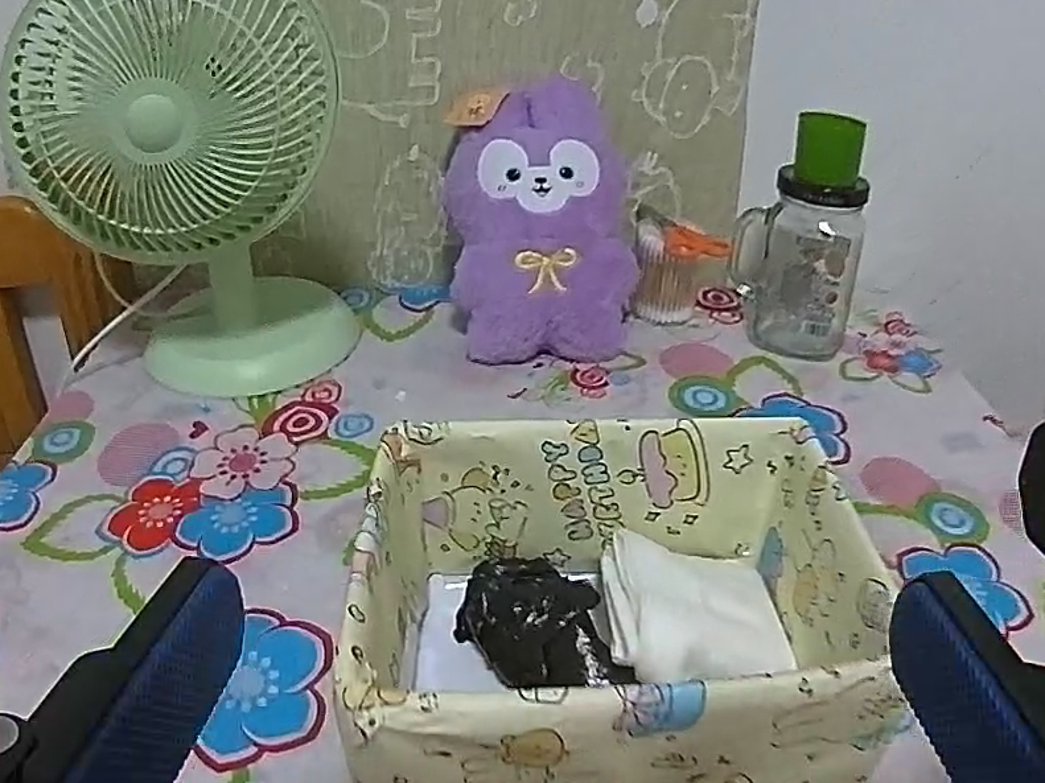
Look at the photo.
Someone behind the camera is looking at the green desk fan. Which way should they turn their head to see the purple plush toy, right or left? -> right
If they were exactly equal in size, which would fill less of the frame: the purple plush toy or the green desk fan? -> the purple plush toy
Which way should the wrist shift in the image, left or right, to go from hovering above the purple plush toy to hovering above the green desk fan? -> left
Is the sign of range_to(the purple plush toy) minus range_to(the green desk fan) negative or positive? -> positive
